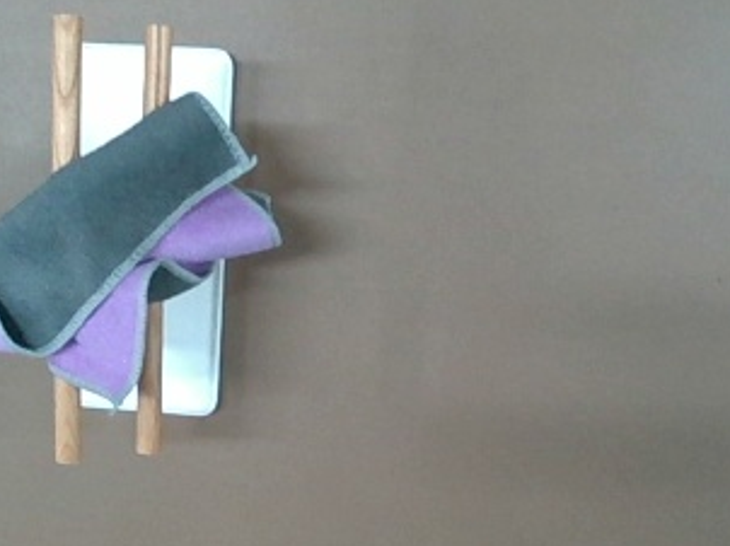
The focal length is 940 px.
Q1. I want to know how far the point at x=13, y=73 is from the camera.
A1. 23.9 inches

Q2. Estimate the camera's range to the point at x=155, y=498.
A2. 25.0 inches

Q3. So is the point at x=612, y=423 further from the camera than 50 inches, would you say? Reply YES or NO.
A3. NO

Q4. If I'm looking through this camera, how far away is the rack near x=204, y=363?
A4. 24.3 inches

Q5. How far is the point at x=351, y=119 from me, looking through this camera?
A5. 23.9 inches

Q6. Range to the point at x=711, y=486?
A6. 24.8 inches

